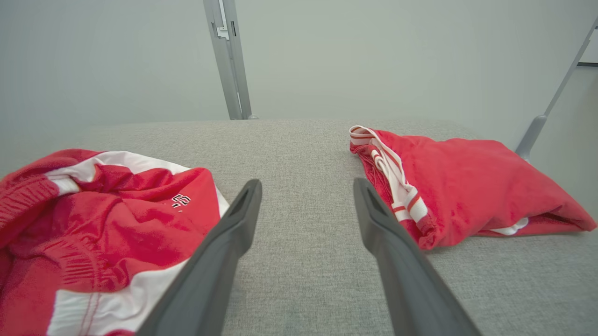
1. how far apart the folded red garment seen at column 466, row 186 and the spot at column 434, row 65
Report lengths in centimeters. Round it. Return JSON.
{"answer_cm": 54}
2. Along the viewing direction, how far away is the folded red garment seen at column 466, row 186? Report lengths in centimeters. Round it. Return JSON.
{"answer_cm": 21}
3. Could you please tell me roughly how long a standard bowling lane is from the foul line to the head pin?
It is about 18.3 metres, or 60 feet, long.
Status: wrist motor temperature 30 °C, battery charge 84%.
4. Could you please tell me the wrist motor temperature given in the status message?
30 °C
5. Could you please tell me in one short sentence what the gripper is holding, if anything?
The gripper isn't holding anything; its jaws are open and empty.
6. What's the depth to the spot at column 434, row 65? Report lengths in centimeters. Round it. Return JSON.
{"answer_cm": 61}
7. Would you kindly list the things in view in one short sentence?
In view are two red and white pieces of fabric, a grey surface, dark gripper fingers, a pale wall and some metal posts.
8. In this picture, how far from the camera is the spot at column 500, row 52? Report lengths in centimeters. Round it. Return JSON.
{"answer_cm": 59}
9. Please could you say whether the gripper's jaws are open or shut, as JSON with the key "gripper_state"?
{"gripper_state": "open"}
